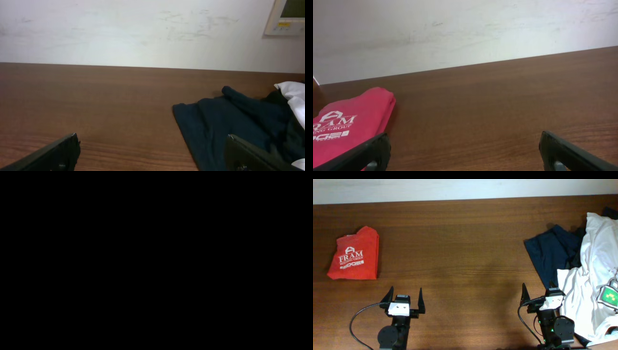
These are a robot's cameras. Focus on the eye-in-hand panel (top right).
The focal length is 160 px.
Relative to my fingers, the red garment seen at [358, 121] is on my left.
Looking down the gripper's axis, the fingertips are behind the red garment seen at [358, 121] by 7.6 in.
